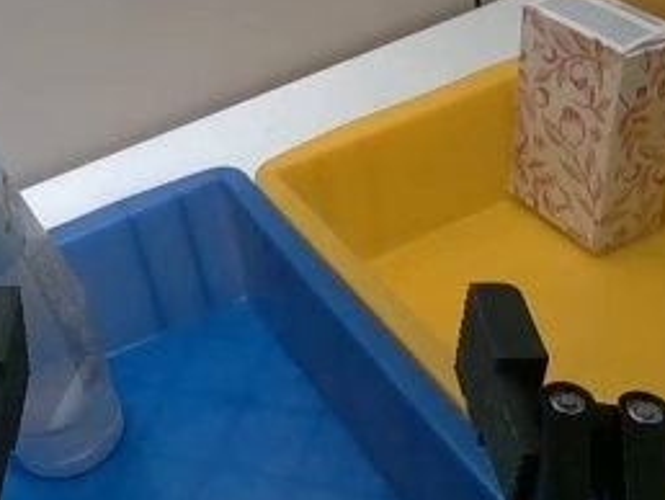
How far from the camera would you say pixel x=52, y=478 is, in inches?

15 inches

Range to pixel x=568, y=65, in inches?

17 inches

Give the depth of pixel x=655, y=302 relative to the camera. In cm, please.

44 centimeters

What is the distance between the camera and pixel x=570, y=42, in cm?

42 centimeters

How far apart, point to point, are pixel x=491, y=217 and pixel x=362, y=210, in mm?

75 millimeters

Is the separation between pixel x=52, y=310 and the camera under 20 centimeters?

no

